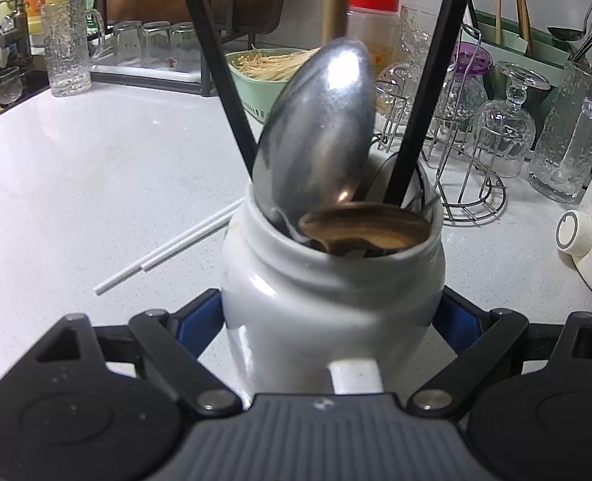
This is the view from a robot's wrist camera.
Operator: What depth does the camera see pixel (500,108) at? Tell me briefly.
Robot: 30.1 cm.
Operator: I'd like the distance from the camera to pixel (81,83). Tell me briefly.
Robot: I'd estimate 48.0 cm.
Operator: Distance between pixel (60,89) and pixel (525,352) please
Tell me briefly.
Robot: 64.2 cm
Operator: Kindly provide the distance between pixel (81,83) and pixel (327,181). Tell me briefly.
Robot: Just about 58.4 cm.
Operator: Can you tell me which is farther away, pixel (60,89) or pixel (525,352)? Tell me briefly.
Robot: Pixel (60,89), it's more distant.
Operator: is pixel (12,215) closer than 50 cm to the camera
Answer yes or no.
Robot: yes
